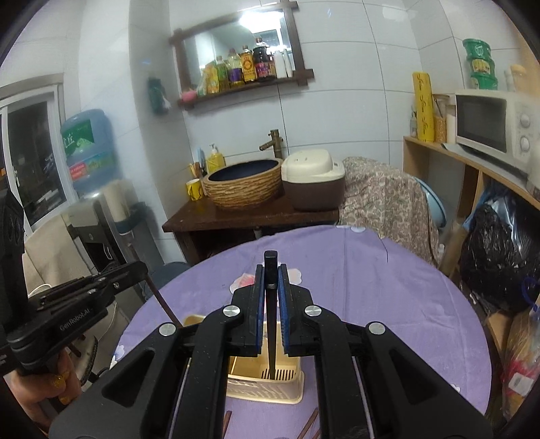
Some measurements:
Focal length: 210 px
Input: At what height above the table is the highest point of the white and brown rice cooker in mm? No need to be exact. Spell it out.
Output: One hundred fifty-nine millimetres
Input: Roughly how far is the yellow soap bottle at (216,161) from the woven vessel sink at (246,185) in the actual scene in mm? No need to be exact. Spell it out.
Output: Four hundred forty-six millimetres
